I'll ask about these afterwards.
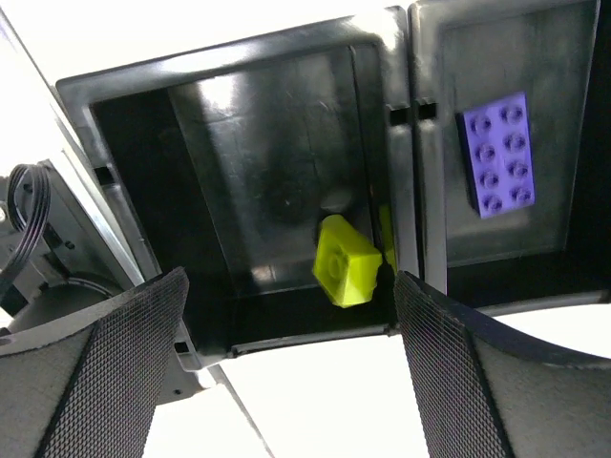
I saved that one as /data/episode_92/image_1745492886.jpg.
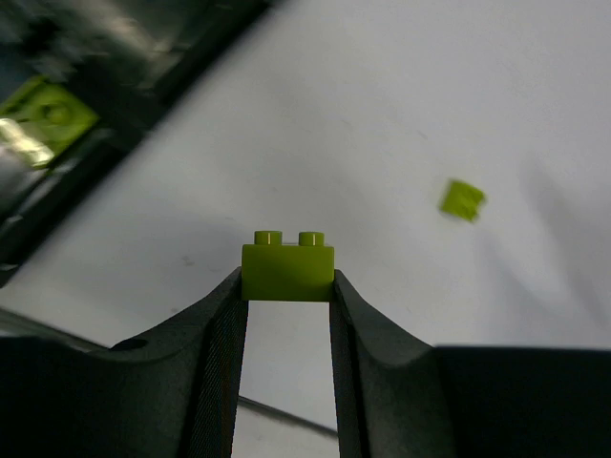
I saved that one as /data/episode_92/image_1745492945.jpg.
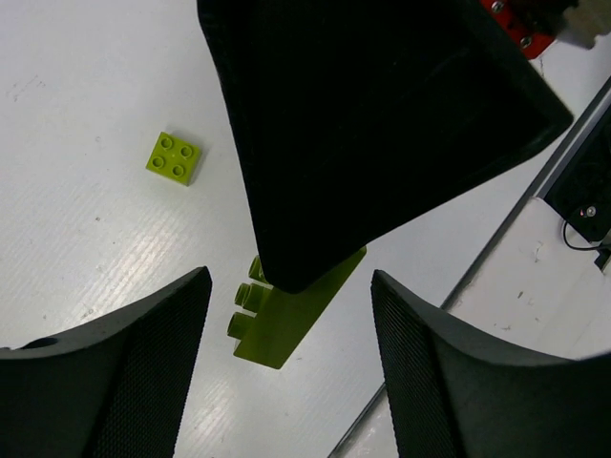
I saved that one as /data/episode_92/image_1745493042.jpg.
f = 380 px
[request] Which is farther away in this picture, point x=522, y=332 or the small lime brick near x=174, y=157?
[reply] Point x=522, y=332
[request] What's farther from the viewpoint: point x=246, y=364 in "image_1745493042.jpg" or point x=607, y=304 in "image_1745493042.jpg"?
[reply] Point x=607, y=304 in "image_1745493042.jpg"
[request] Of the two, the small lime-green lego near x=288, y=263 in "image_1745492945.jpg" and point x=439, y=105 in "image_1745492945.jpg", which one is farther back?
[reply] Point x=439, y=105 in "image_1745492945.jpg"
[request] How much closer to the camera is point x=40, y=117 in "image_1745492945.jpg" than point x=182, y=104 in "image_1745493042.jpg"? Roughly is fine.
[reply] 104mm
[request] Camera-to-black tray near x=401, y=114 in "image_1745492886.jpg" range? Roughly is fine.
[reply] 129mm
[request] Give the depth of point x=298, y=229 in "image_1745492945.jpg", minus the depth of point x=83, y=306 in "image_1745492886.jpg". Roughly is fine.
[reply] 73mm
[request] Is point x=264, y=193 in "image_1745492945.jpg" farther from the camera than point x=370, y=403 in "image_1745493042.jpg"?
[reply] No
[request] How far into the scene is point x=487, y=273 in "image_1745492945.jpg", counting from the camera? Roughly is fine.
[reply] 410mm
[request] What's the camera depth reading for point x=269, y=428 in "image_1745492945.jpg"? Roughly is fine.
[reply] 342mm
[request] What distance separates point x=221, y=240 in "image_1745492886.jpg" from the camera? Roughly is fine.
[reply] 238mm
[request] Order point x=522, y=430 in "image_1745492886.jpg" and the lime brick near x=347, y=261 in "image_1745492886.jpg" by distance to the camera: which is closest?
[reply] Point x=522, y=430 in "image_1745492886.jpg"
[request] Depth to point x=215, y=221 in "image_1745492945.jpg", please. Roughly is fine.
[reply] 273mm
